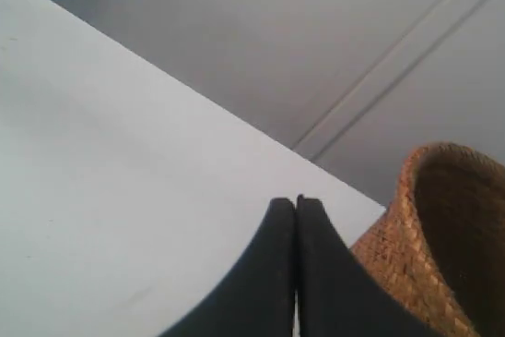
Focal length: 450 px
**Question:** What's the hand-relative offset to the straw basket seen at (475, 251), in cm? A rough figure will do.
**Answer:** right 20 cm, down 24 cm and forward 31 cm

